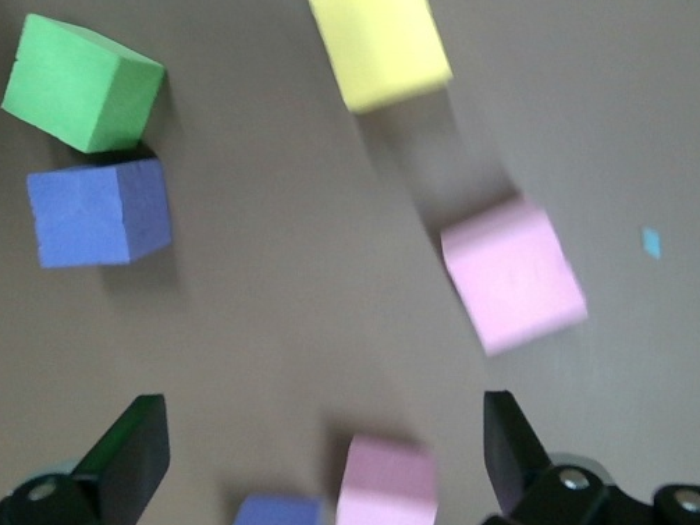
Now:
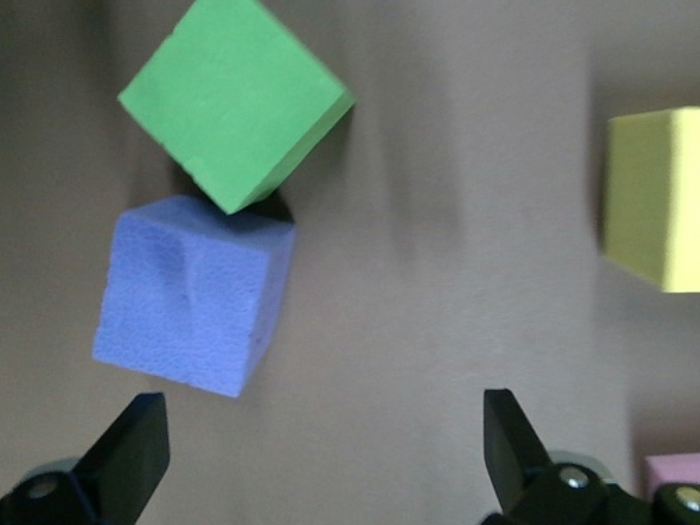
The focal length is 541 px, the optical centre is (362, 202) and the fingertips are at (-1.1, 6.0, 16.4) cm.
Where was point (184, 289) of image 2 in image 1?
[77, 206]
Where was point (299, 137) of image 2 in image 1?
[106, 93]
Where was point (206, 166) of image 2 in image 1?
[63, 129]
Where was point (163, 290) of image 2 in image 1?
[66, 211]
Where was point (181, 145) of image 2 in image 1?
[44, 122]
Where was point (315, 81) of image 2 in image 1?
[103, 57]
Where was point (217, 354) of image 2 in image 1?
[109, 239]
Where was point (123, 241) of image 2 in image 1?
[34, 190]
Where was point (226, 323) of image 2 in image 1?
[106, 218]
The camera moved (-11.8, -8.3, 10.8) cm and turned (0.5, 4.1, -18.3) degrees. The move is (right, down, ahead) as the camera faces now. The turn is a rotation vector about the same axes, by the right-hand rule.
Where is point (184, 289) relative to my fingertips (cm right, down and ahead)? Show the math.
Match in image 1: (77, 206)
Lens distortion: small
Corrected for the turn = (77, 206) rotated by (-0.5, -4.1, 18.3) degrees = (40, 111)
Shift in y = 111 − 289 = -178 px
Pixels from centre = 111 − 202 = -91 px
Depth = (focal length × move down − pixels from centre × move ahead) ÷ shift = (541 × (-8.3) − (-91) × 10.8) ÷ (-178) = (-4490.3 − (-982.8)) ÷ (-178) = -3507.5 ÷ (-178) = 19.7 cm
Right of the camera = (x − centre x) × depth ÷ focal length = (184 − 362) × 19.7 ÷ 541 = -6.5 cm
Down from the camera = (y − centre y) × depth ÷ focal length = (289 − 202) × 19.7 ÷ 541 = 3.2 cm
From the fingertips = (right, down, depth) − fingertips = (-6.5, 3.2, 19.7) − (-1.1, 6.0, 16.4) = (-5.4, -2.8, 3.3) cm
Is that point where the fingertips would close? no
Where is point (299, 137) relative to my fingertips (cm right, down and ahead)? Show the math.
Match in image 1: (106, 93)
Lens distortion: small
Corrected for the turn = (106, 93) rotated by (-0.5, -4.1, 18.3) degrees = (107, 11)
Shift in x = 107 − 299 = -192 px
Pixels from centre = 107 − 362 = -255 px
Depth = (focal length × move right − pixels from centre × move ahead) ÷ shift = (541 × (-11.8) − (-255) × 10.8) ÷ (-192) = (-6383.8 − (-2754)) ÷ (-192) = -3629.8 ÷ (-192) = 18.9 cm
Right of the camera = (x − centre x) × depth ÷ focal length = (299 − 362) × 18.9 ÷ 541 = -2.2 cm
Down from the camera = (y − centre y) × depth ÷ focal length = (137 − 202) × 18.9 ÷ 541 = -2.3 cm
From the fingertips = (right, down, depth) − fingertips = (-2.2, -2.3, 18.9) − (-1.1, 6.0, 16.4) = (-1.1, -8.3, 2.5) cm
Is that point where the fingertips would close? no
